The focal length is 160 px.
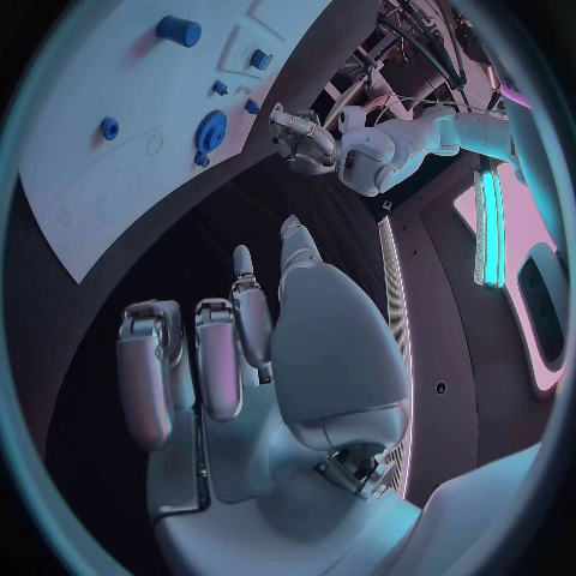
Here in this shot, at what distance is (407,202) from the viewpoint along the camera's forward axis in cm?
218.3

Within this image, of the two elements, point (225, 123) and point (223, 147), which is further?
point (223, 147)

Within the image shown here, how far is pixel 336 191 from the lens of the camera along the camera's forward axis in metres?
1.707

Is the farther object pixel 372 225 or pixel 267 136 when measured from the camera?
pixel 372 225

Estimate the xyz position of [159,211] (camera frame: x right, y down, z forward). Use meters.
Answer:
(-0.218, -0.107, 0.223)

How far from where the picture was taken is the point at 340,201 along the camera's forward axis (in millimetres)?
1631

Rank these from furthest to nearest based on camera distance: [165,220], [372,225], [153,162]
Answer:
[372,225], [165,220], [153,162]

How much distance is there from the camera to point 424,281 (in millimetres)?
1298

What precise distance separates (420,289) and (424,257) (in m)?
0.388

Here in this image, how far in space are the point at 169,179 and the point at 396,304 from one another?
190.5cm

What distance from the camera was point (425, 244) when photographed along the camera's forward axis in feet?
4.858

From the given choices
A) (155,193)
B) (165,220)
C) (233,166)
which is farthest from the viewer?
(233,166)

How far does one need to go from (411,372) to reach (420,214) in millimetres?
1888

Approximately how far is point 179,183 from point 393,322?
1788mm

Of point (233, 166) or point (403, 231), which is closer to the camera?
point (233, 166)

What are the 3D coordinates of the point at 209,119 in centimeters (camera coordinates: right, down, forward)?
(-10.2, -18.7, 16.4)

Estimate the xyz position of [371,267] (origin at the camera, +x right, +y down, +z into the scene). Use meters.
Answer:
(0.928, -0.174, 1.549)

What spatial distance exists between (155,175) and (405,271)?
7.070 ft

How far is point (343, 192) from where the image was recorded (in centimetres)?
188.3

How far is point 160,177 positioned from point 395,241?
262.2cm

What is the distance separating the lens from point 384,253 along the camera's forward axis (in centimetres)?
208.3

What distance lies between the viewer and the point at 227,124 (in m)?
0.217

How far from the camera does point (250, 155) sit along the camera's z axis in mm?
415
